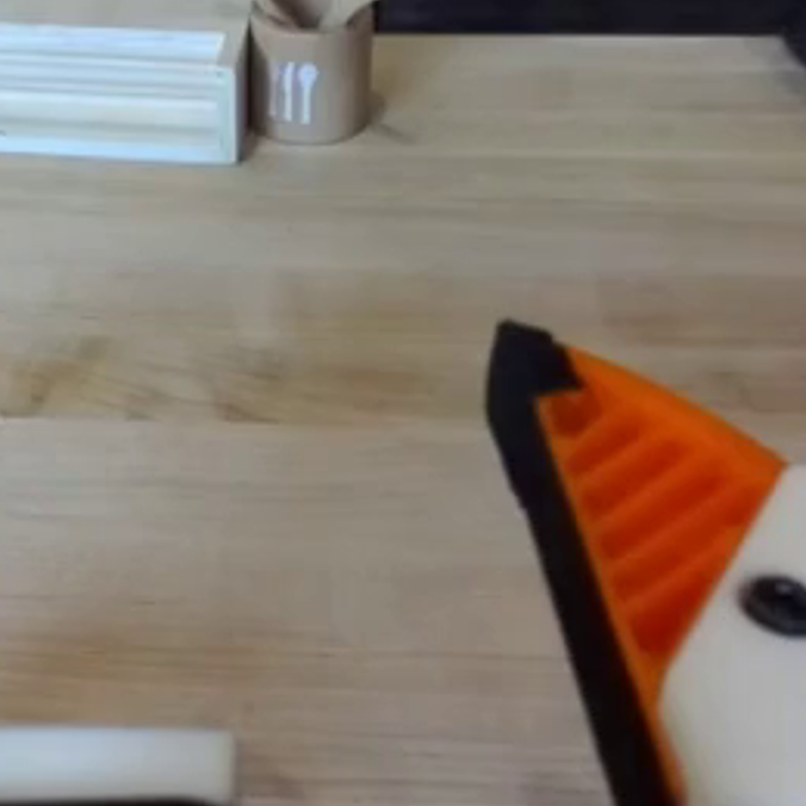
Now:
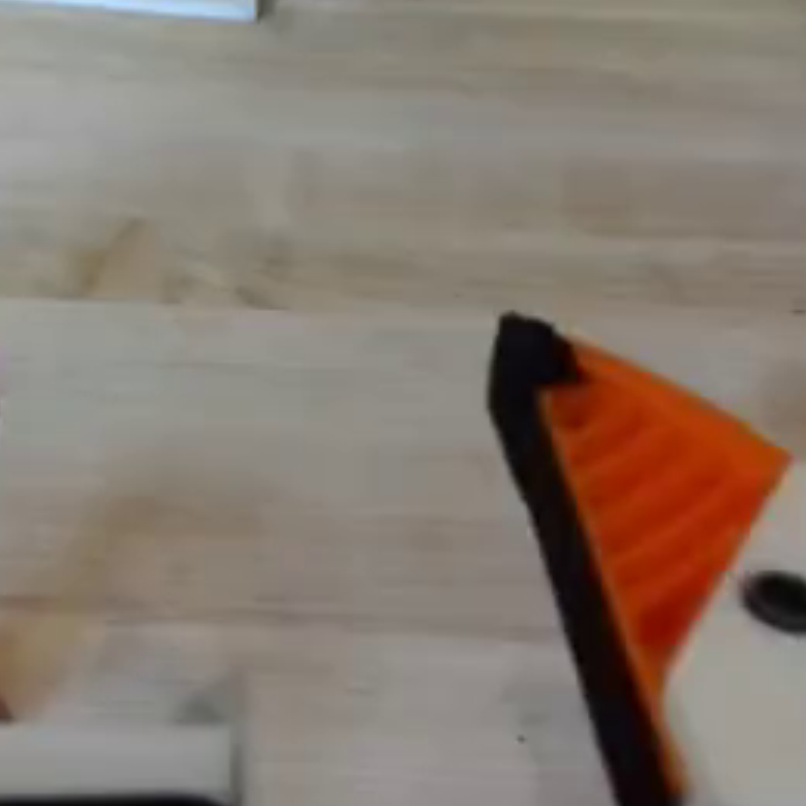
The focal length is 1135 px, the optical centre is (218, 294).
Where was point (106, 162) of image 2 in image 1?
[66, 286]
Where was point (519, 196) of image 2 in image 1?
[545, 311]
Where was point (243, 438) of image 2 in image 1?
[226, 563]
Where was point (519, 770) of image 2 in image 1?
out of view
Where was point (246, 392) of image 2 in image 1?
[230, 511]
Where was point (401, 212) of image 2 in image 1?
[410, 327]
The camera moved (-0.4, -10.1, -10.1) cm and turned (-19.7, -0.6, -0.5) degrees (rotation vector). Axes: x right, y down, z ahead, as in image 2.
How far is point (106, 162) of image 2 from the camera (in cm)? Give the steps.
Same point in image 1: (66, 286)
Lens distortion: small
Without the rotation = (66, 286) rotated by (19.7, 0.6, 0.5) degrees = (71, -123)
Disparity in y = -123 - 162 = -285 px
Pixels from centre = -123 - 294 = -417 px
Depth = (focal length * move down - pixels from centre * move ahead) / disparity = (1135 * (-10.1) - (-417) * (-10.1)) / (-285) = (-11463.5 - 4211.7) / (-285) = -15675.2 / (-285) = 55.0 cm
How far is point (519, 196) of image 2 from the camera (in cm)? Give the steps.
Same point in image 1: (545, 311)
Lens distortion: small
Without the rotation = (545, 311) rotated by (19.7, 0.6, 0.5) degrees = (578, -91)
Disparity in y = -91 - 196 = -287 px
Pixels from centre = -91 - 294 = -385 px
Depth = (focal length * move down - pixels from centre * move ahead) / disparity = (1135 * (-10.1) - (-385) * (-10.1)) / (-287) = (-11463.5 - 3888.5) / (-287) = -15352 / (-287) = 53.5 cm
